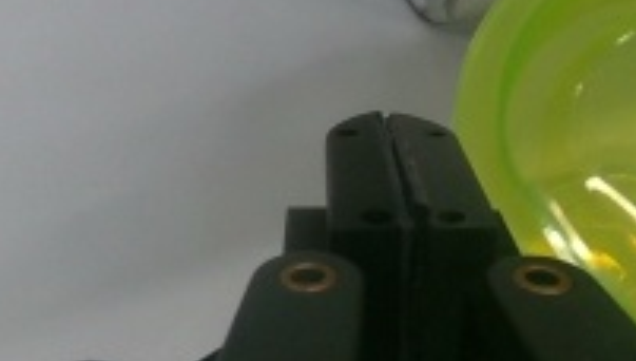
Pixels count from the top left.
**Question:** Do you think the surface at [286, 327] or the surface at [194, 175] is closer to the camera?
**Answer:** surface at [286, 327]

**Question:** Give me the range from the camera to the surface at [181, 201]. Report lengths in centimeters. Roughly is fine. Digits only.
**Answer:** 17

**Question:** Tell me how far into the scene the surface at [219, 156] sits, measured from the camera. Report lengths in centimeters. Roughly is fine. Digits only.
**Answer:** 18

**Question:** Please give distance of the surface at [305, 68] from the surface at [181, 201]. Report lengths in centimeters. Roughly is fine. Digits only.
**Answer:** 5

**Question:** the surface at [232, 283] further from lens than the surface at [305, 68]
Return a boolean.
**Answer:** false

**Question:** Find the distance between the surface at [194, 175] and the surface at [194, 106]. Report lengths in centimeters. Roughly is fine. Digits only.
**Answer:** 2

